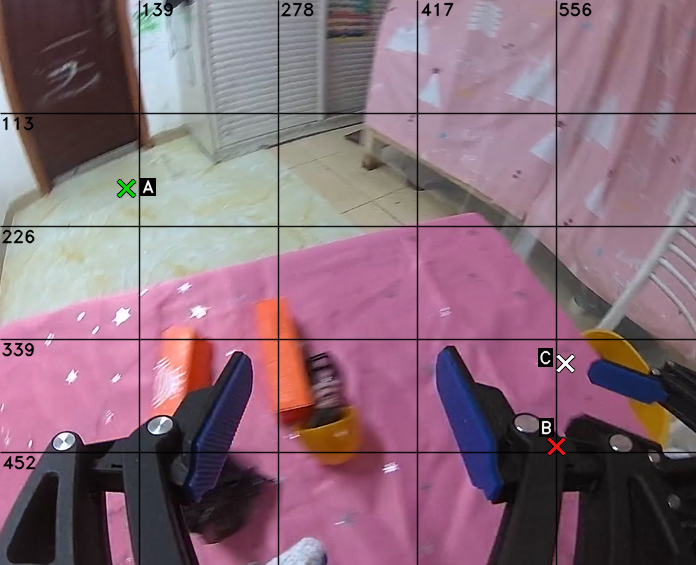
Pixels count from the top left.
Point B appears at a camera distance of 2.5 in.
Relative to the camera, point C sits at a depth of 10.2 in.
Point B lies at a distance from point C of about 9.6 in.
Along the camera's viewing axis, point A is 65.3 in out.
